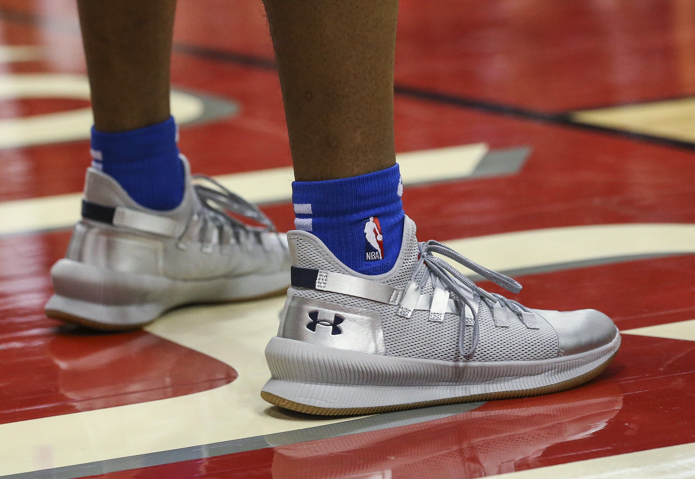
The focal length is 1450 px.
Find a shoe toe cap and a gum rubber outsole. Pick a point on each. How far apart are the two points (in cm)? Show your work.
Shoe toe cap: at (580, 329), depth: about 131.8 cm
Gum rubber outsole: at (438, 403), depth: about 129.0 cm
Gap in the image plane: about 14.6 cm
Depth gap = 131.8 - 129.0 = 2.8 cm
Straight-line distance = sqrt(gap in the image plane^2 + depth gap^2) = sqrt(14.6^2 + 2.8^2) = 14.9 cm
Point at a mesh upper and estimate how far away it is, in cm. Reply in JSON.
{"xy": [419, 323], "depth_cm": 129.4}
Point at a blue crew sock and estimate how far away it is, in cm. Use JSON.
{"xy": [354, 217], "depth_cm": 127.3}
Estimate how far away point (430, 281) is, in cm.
131.4
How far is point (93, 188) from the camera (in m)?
1.55
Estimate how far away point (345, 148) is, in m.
1.26
